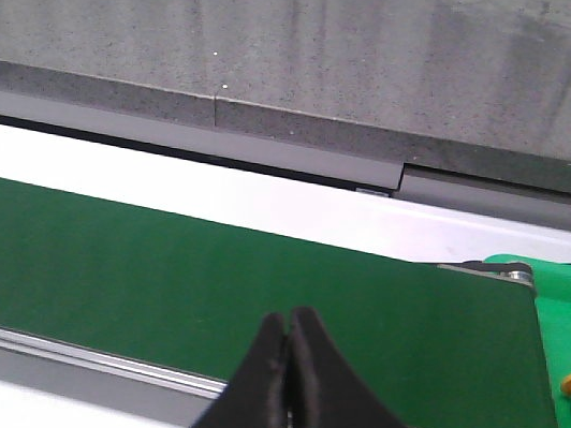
| depth order pixel (306, 235) vs pixel (87, 350) - farther | Pixel (306, 235) |
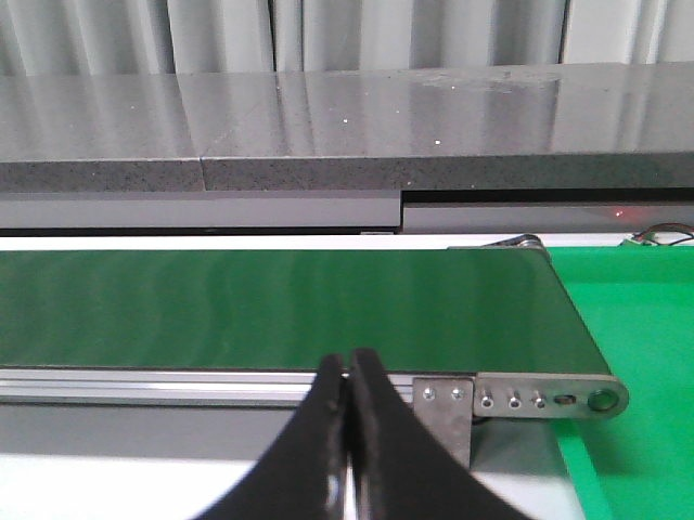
| depth order pixel (264, 67) vs pixel (390, 452) - farther | Pixel (264, 67) |
